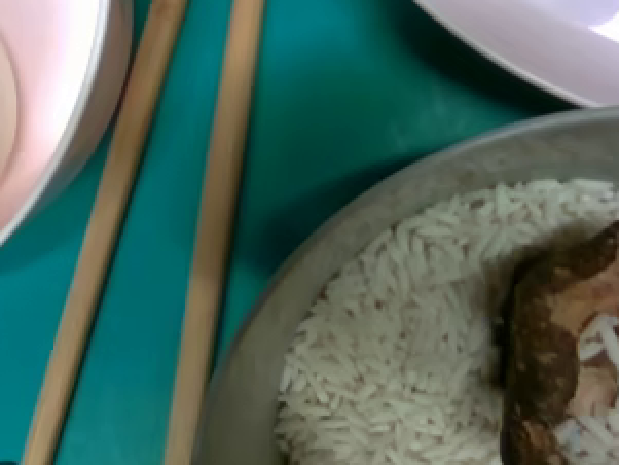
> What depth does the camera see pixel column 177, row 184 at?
Maybe 0.146 m.
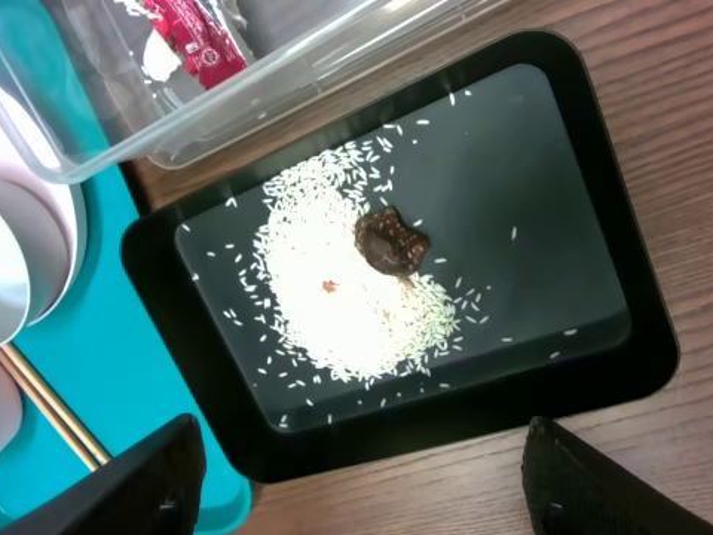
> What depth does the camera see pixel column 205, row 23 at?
Maybe 0.235 m.
